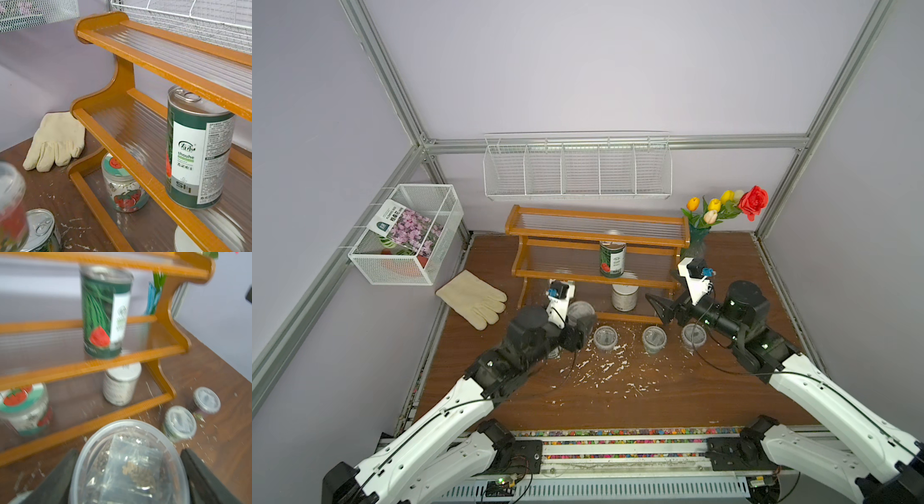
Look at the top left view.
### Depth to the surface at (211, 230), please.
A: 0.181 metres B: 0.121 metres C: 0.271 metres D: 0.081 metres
C

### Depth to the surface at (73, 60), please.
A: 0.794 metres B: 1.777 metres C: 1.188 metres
A

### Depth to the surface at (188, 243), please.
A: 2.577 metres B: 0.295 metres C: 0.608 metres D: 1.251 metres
B

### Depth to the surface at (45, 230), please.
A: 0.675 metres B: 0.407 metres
B

